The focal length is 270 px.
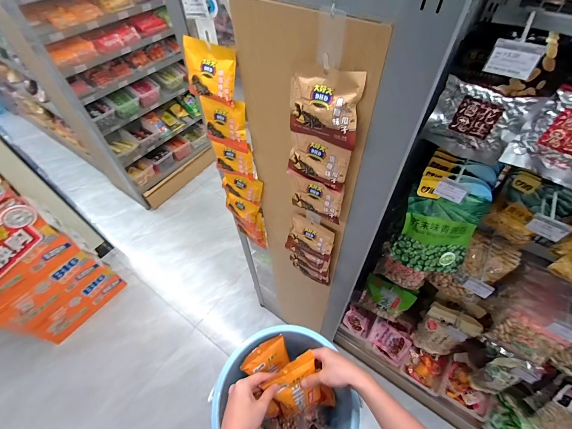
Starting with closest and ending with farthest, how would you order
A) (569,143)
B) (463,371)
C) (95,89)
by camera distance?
(569,143), (463,371), (95,89)

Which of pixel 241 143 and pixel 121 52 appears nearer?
pixel 241 143

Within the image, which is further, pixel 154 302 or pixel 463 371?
pixel 154 302

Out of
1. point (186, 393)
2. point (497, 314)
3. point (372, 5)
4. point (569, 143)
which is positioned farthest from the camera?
point (186, 393)

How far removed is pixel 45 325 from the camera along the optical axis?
1419 mm

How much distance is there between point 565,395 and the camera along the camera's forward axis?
0.86 meters

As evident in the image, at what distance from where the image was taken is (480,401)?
106.3 cm

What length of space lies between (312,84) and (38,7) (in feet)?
5.58

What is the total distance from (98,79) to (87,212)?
101.6 centimetres

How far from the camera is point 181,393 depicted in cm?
139.6

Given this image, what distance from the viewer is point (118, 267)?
1.83 m

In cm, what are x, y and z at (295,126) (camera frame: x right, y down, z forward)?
(1.7, -14.3, 44.2)

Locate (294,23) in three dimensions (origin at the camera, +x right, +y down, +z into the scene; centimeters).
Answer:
(1.2, -24.5, 35.0)

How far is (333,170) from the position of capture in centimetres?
45.6

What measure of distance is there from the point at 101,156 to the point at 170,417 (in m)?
1.72

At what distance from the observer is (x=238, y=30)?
0.41 metres

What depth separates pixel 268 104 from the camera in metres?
0.47

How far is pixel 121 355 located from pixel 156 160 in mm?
1243

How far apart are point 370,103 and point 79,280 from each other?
169.5cm

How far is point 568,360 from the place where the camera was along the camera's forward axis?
0.77 m

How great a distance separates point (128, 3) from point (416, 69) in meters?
1.85

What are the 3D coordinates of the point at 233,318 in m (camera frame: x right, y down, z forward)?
(-0.302, 0.608, 1.599)

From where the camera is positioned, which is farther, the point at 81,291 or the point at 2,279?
the point at 81,291
